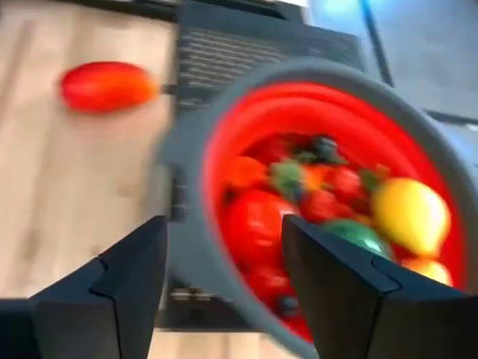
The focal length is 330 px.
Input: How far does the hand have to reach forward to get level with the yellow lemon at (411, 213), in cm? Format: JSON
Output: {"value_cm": 9.2}
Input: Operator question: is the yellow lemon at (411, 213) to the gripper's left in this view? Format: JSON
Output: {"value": false}
